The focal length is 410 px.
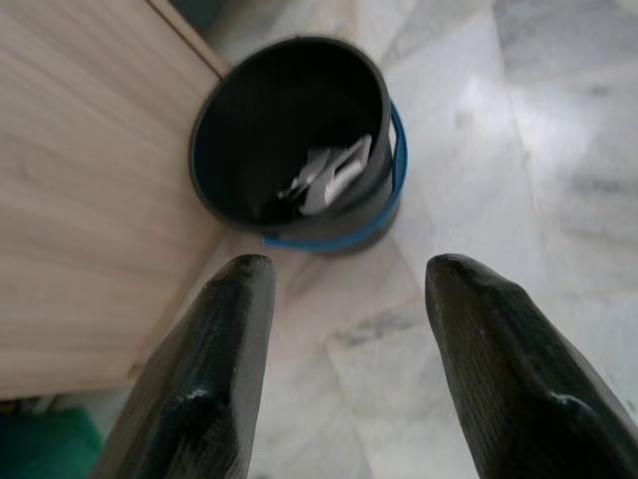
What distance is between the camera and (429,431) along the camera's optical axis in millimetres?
604

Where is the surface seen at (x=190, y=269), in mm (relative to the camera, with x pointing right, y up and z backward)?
(-222, -51, -683)

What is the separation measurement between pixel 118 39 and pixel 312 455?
2.099 feet

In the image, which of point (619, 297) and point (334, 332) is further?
point (334, 332)

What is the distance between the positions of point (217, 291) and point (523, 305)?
0.174 ft

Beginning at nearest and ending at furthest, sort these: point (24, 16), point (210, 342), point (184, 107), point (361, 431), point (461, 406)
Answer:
point (210, 342), point (461, 406), point (24, 16), point (184, 107), point (361, 431)

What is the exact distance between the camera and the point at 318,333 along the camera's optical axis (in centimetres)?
71.1

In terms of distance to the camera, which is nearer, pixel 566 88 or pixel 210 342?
pixel 210 342

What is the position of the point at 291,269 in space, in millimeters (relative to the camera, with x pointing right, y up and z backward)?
(-58, -57, -765)

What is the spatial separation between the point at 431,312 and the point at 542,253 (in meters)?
0.601

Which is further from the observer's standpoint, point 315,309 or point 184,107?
point 315,309

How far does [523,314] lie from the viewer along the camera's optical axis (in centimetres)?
6.6

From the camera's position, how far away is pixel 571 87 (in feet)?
2.242

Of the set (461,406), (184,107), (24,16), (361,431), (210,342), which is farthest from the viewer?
(361,431)

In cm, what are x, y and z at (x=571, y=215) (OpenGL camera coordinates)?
(38.7, 3.8, -62.3)

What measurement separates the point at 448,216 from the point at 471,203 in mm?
43

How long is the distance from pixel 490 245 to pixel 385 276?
17.8 cm

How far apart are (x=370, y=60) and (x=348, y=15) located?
1.653 feet

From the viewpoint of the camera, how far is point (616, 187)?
0.614 m

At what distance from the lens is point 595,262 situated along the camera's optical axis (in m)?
0.592

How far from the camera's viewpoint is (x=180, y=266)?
2.148 feet

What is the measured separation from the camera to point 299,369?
704mm

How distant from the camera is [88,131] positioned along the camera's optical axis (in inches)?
17.53
